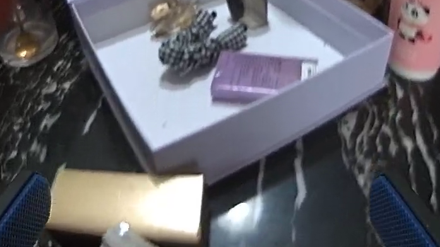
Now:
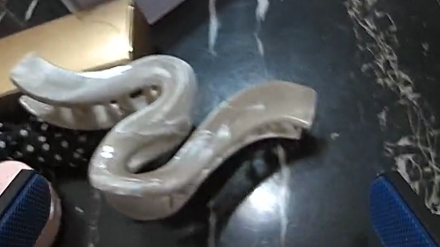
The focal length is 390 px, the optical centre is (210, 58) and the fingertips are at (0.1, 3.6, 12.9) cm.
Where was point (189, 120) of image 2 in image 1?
out of view
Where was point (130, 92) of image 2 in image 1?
out of view
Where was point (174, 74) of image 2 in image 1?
out of view
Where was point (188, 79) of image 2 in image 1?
out of view
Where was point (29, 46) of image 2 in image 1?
[105, 191]
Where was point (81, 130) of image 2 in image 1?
out of view
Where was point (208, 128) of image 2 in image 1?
out of view
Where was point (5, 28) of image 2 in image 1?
[62, 133]
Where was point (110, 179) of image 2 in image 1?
out of view
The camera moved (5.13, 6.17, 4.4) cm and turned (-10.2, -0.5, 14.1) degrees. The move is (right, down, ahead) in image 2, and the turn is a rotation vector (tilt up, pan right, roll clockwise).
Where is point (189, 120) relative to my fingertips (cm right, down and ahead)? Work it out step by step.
Match in image 1: out of view, so can't triangulate
Depth ≈ 14.6 cm
Right of the camera = (x − centre x) × depth / focal length = (189 − 210) × 14.6 / 390 = -0.8 cm
Down from the camera = (y − centre y) × depth / focal length = (120 − 58) × 14.6 / 390 = 2.3 cm
Offset = (right, down, depth) − fingertips = (-0.8, 2.3, 14.6) − (0.1, 3.6, 12.9) = (-0.9, -1.3, 1.7) cm
If I closed now, would that point be between the fingertips? no
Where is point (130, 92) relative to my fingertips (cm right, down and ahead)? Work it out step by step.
Match in image 1: out of view, so can't triangulate
Depth ≈ 14.7 cm
Right of the camera = (x − centre x) × depth / focal length = (130 − 210) × 14.7 / 390 = -3.0 cm
Down from the camera = (y − centre y) × depth / focal length = (92 − 58) × 14.7 / 390 = 1.3 cm
Offset = (right, down, depth) − fingertips = (-3.0, 1.3, 14.7) − (0.1, 3.6, 12.9) = (-3.1, -2.3, 1.8) cm
If I closed now, would that point be between the fingertips? no
